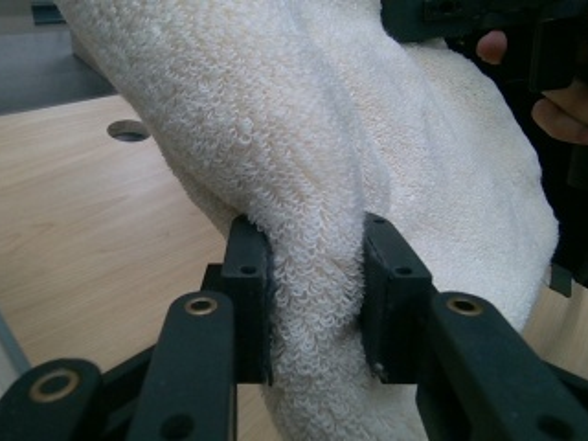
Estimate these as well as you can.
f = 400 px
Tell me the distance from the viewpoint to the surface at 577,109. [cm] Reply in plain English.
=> The picture puts the surface at 577,109 at a depth of 21.3 centimetres.
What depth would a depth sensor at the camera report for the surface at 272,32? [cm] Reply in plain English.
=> Along the camera's viewing axis, the surface at 272,32 is 8.8 centimetres out.
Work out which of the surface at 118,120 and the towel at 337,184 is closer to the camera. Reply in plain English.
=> From the camera's viewpoint, the closer of the surface at 118,120 and the towel at 337,184 is the towel at 337,184.
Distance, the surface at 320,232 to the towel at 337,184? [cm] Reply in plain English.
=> The distance separating the surface at 320,232 and the towel at 337,184 is roughly 1.1 centimetres.
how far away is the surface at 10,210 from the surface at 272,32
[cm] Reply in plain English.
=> A string stretched from the surface at 272,32 to the surface at 10,210 would measure 33.2 centimetres.
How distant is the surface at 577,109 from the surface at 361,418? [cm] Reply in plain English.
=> distance from the surface at 361,418 to the surface at 577,109 is roughly 20.8 centimetres
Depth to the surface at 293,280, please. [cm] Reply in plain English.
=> By my estimate, the surface at 293,280 is 8.5 centimetres from the camera.
